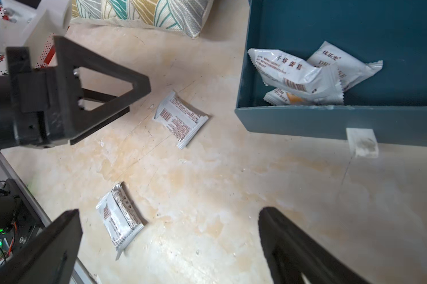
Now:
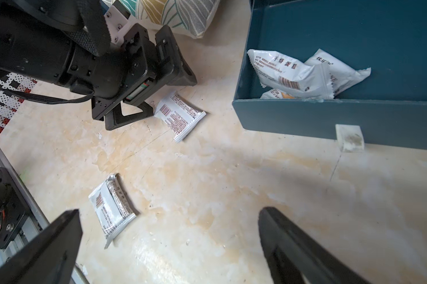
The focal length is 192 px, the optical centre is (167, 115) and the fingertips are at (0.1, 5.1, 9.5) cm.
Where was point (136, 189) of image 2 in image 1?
[142, 198]
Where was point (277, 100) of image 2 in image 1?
[283, 108]
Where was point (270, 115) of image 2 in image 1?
[277, 121]
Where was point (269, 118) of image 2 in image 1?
[275, 124]
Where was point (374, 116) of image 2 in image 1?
[389, 120]
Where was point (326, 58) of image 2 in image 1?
[333, 52]
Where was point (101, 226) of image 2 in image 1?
[110, 237]
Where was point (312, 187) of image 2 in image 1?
[322, 191]
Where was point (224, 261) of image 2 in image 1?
[235, 270]
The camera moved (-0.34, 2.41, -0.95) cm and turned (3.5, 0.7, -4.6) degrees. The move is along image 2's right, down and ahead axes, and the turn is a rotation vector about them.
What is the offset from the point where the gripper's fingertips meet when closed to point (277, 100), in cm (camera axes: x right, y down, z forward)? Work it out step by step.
Match in image 1: (283, 108)
Lens distortion: small
With the camera's turn undone = (283, 108) rotated by (-3.5, -0.7, 4.6) degrees = (280, 129)
Disparity in y = 129 − 100 = 29 px
Pixels from centre = 129 − 115 = 14 px
Depth = (focal length × move down − pixels from centre × move ahead) / disparity = (192 × 2.41 − 14 × (-0.95)) / 29 = (462.72 − (-13.3)) / 29 = 476.02 / 29 = 16.4 cm
Right of the camera ≈ 9.4 cm
Down from the camera ≈ -1.1 cm
From the fingertips = (right, down, depth) − fingertips = (9.4, -1.1, 16.4) − (0.1, 5.1, 9.5) = (9.3, -6.2, 6.9) cm
Between the fingers? no
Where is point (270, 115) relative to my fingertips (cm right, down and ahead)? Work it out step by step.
Match in image 1: (277, 121)
Lens distortion: small
With the camera's turn undone = (277, 121) rotated by (-3.5, -0.7, 4.6) degrees = (273, 141)
Disparity in y = 141 − 115 = 26 px
Pixels from centre = 141 − 115 = 26 px
Depth = (focal length × move down − pixels from centre × move ahead) / disparity = (192 × 2.41 − 26 × (-0.95)) / 26 = (462.72 − (-24.7)) / 26 = 487.42 / 26 = 18.7 cm
Right of the camera = (x − centre x) × depth / focal length = (270 − 167) × 18.7 / 192 = 10.0 cm
Down from the camera = (y − centre y) × depth / focal length = (115 − 115) × 18.7 / 192 = 0.0 cm
From the fingertips = (right, down, depth) − fingertips = (10.0, 0.0, 18.7) − (0.1, 5.1, 9.5) = (9.9, -5.1, 9.2) cm
Between the fingers? no
